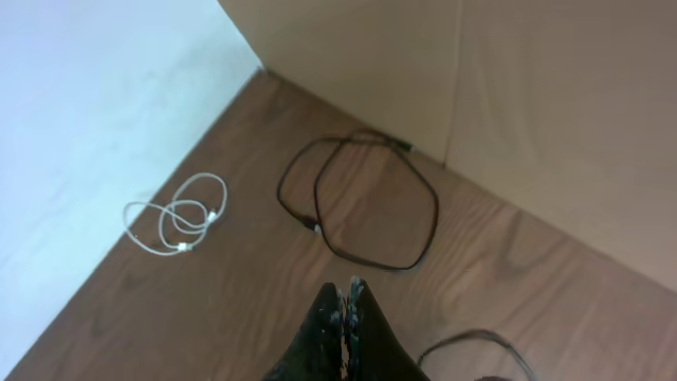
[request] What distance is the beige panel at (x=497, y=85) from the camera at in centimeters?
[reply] 30.8
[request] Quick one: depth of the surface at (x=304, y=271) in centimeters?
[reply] 53.0
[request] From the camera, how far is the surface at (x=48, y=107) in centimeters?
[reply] 44.2
